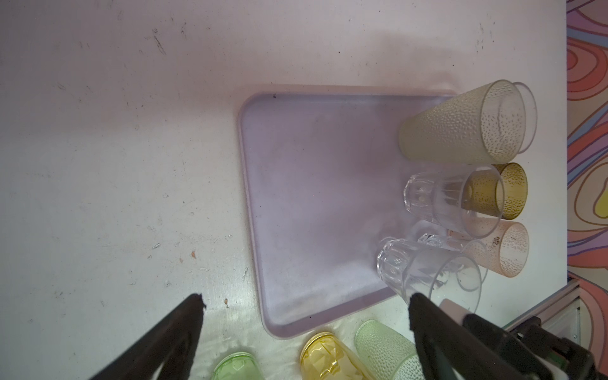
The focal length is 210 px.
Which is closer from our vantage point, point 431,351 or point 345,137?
point 431,351

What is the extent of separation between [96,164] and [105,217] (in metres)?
0.045

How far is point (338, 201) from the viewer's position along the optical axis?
0.281 m

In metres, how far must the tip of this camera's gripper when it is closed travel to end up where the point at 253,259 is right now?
0.159

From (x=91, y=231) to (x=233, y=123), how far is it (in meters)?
0.158

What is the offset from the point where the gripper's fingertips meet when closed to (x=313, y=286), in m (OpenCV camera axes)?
(0.011, 0.069, 0.179)

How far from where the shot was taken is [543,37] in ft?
1.464

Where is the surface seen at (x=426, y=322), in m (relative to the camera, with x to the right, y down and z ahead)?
(0.048, 0.050, 0.083)

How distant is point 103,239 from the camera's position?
0.195 metres

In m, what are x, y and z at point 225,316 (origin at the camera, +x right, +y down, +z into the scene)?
(-0.088, 0.137, 0.239)

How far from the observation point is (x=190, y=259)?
0.222m

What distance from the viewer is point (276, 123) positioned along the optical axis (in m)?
0.245

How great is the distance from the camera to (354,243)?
0.963 ft

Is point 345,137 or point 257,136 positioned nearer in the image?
point 257,136

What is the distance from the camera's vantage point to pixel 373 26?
0.950 ft

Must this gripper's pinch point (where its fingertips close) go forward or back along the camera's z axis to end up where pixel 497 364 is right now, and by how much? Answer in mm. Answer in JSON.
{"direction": "back", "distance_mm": 36}

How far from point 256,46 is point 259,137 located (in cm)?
9.4

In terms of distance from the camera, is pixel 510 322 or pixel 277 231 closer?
pixel 277 231

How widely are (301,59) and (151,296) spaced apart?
0.949 ft

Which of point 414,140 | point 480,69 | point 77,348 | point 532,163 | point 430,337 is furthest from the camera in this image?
point 532,163

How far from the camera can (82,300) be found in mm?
192

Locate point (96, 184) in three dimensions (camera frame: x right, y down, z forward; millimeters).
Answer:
(-187, -2, 191)

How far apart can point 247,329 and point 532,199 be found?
2.016 feet

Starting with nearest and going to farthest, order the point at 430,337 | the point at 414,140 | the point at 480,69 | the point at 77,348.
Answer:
1. the point at 430,337
2. the point at 77,348
3. the point at 414,140
4. the point at 480,69

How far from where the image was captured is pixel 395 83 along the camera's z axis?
1.011ft

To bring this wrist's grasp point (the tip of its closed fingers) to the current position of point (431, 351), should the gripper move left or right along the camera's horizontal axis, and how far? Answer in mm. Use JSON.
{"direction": "right", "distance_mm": 49}

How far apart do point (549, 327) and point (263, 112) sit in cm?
79.4
